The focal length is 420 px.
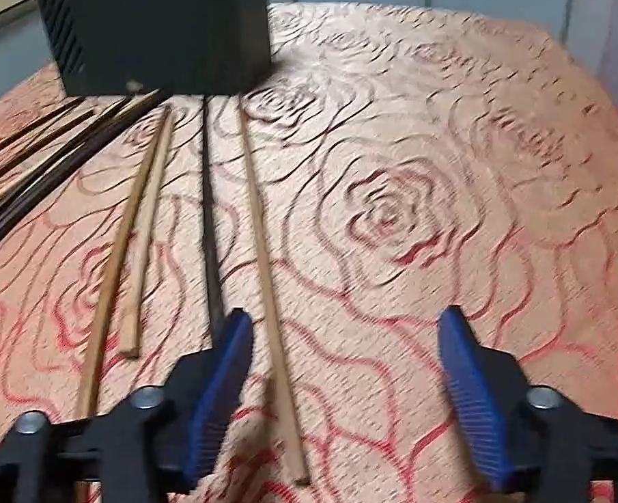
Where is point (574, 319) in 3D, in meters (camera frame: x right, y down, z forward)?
(0.108, 0.030, 0.147)

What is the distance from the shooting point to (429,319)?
0.513ft

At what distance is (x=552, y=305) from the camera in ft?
0.50

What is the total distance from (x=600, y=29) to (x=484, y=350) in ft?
3.04

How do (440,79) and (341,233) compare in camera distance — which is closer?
(341,233)

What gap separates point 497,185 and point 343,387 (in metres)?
0.14

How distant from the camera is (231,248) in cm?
19.1

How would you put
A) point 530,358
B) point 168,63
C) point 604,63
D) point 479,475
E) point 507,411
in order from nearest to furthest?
point 507,411 < point 479,475 < point 530,358 < point 168,63 < point 604,63

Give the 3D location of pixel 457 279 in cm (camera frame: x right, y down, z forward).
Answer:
(6.2, 1.3, 16.9)

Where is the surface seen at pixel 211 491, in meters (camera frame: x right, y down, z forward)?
(-0.032, 0.076, 0.116)

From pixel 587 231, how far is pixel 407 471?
0.492ft

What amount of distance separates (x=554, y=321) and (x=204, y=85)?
28.7 cm

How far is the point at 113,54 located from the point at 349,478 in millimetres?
346

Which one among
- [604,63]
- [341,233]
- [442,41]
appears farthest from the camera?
[604,63]

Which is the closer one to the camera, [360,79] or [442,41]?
[360,79]

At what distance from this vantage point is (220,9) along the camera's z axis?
25.4cm

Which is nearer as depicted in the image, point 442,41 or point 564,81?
point 564,81

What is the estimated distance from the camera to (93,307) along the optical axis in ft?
0.56

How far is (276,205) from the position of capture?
8.23 inches

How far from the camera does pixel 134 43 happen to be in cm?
28.9

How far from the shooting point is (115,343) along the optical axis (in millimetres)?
156

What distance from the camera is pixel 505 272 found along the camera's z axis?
168mm

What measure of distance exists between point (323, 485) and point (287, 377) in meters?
0.04
